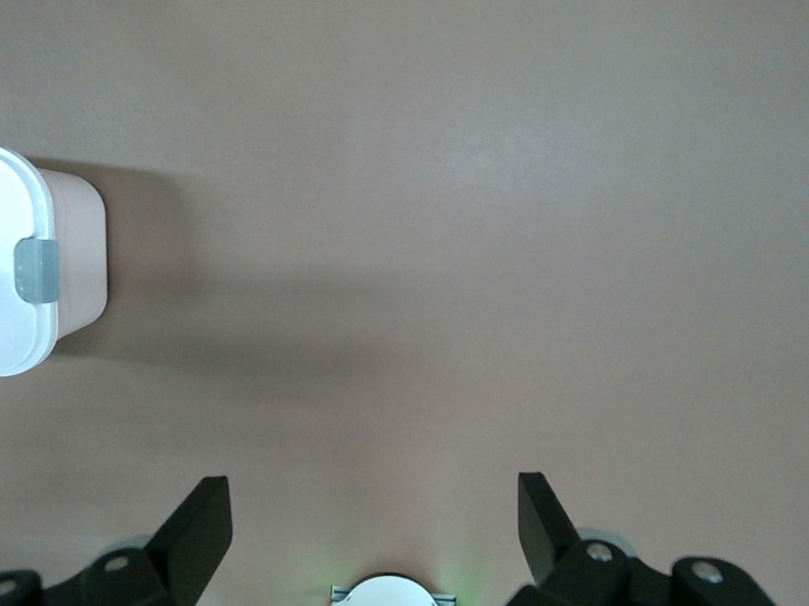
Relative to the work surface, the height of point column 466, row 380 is 0.0 inches.
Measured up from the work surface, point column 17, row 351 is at 5.9 inches.
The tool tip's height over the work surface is 18.9 inches.
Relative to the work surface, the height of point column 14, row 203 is 5.9 inches.
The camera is 24.7 inches above the work surface.
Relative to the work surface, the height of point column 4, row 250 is 6.0 inches.
